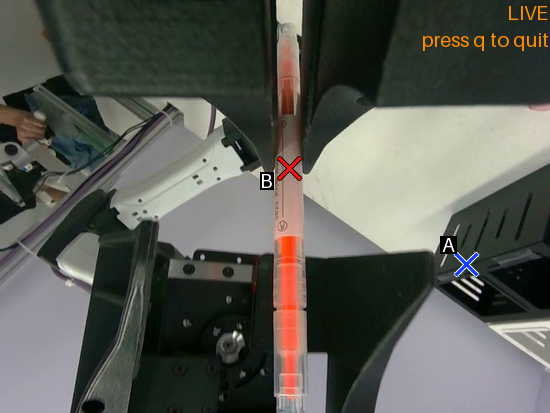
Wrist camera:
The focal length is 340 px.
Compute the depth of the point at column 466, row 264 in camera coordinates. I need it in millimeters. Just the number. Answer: 410
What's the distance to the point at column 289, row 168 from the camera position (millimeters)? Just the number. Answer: 116
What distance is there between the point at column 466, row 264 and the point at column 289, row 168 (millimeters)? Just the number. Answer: 387
